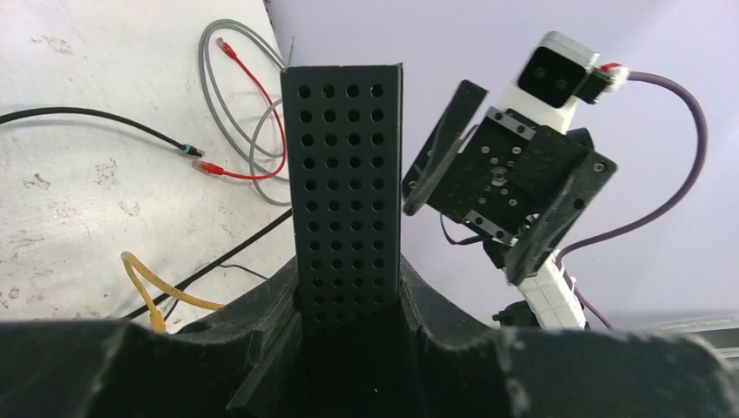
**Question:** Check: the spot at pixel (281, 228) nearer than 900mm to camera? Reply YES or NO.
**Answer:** YES

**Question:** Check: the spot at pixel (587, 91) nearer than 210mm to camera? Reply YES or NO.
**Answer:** NO

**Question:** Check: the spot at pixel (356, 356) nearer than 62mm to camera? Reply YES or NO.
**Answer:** YES

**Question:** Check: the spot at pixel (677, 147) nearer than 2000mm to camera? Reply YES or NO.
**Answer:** YES

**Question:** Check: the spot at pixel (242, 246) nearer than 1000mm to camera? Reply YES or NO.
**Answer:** YES

